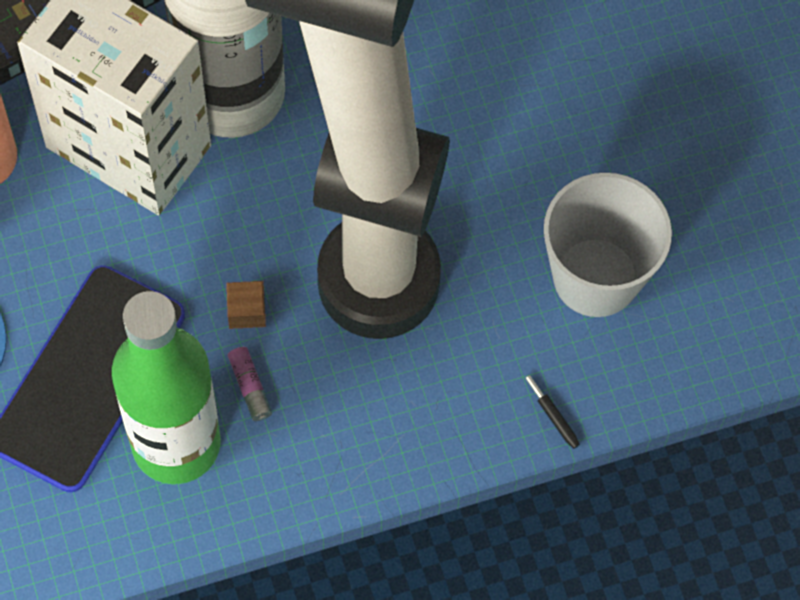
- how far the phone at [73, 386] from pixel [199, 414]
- 0.15 m
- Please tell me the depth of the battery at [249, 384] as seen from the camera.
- 1.61 m
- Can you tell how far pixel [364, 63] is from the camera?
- 1.17 m
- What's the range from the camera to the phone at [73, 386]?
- 1.61 m
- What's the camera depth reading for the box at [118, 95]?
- 1.52 m
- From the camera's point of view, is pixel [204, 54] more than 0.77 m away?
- yes
